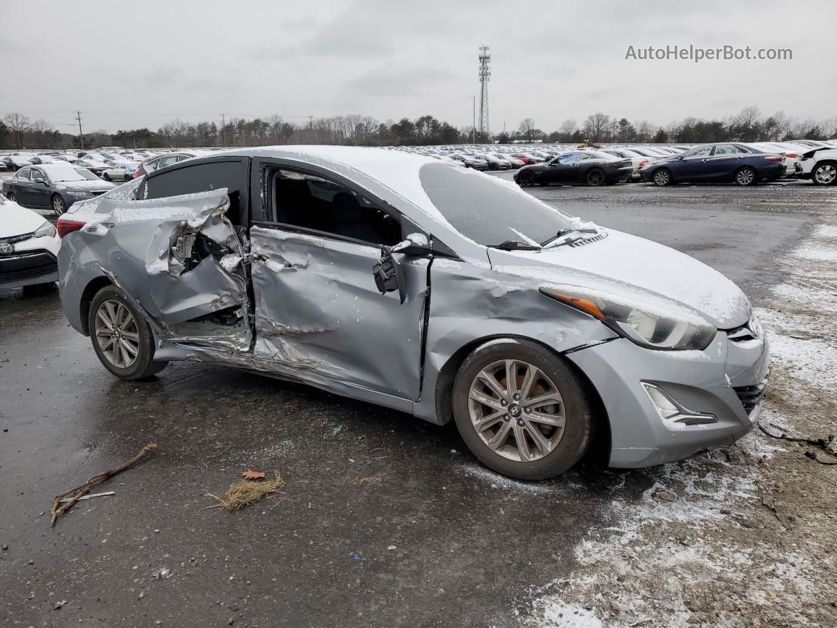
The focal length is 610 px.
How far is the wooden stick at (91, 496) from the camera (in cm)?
304.9
